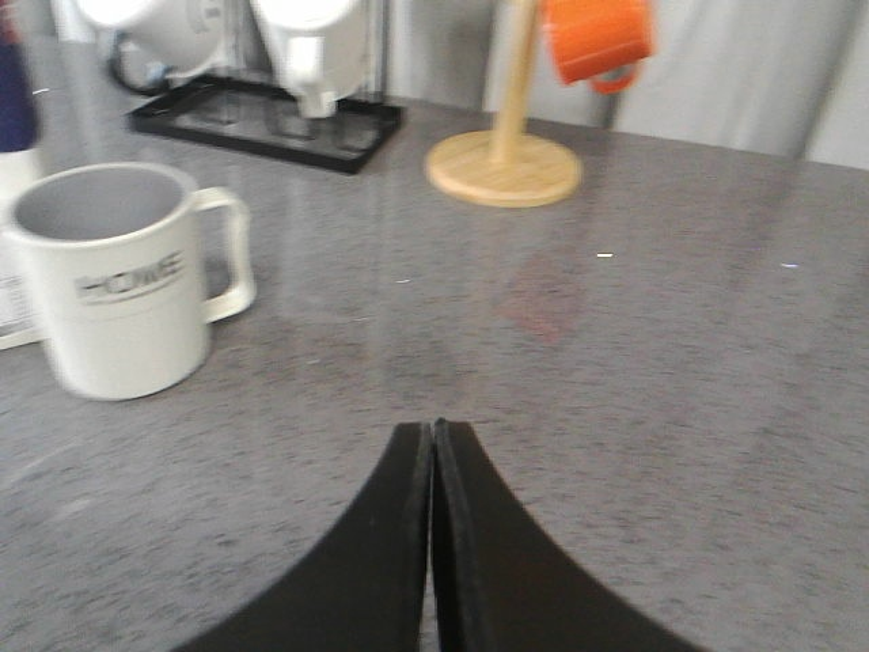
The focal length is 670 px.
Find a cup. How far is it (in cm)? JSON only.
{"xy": [103, 332], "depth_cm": 32.4}
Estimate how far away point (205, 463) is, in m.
0.321
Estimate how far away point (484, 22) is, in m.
0.687
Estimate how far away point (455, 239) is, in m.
0.497
